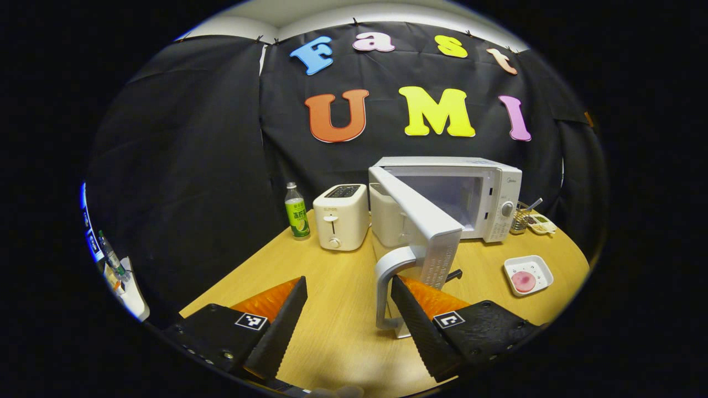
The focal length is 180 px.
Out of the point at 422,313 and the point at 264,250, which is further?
the point at 264,250

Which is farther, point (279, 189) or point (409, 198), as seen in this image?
point (279, 189)

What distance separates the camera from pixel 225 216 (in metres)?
0.616

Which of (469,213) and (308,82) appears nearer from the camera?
(469,213)

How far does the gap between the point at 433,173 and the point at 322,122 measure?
56.6cm

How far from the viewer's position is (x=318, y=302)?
0.278m

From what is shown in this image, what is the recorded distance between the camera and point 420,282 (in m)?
0.115

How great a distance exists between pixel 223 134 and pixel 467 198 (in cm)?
95.3

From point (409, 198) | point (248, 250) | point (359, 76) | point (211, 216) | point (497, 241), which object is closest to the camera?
point (409, 198)

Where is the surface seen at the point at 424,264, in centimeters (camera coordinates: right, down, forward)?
(5.1, 5.2, 11.2)

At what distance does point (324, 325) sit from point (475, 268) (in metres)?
0.341

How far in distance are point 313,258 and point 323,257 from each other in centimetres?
2.8

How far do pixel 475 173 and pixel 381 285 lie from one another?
376 millimetres

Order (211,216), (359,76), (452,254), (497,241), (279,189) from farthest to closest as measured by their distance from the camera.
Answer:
(279,189) > (359,76) > (211,216) > (497,241) > (452,254)

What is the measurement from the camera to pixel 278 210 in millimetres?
841

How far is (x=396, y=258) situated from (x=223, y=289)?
1.354ft

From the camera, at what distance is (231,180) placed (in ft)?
2.046

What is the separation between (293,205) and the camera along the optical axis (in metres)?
0.475

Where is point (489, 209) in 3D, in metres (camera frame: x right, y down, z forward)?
(0.356, 0.024, 0.361)

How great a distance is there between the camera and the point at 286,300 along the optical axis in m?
0.094

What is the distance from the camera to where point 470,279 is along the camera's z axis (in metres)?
0.276

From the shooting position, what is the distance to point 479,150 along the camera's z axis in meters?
0.609

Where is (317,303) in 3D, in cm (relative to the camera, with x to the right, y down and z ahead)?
(-6.8, 21.9, 27.7)
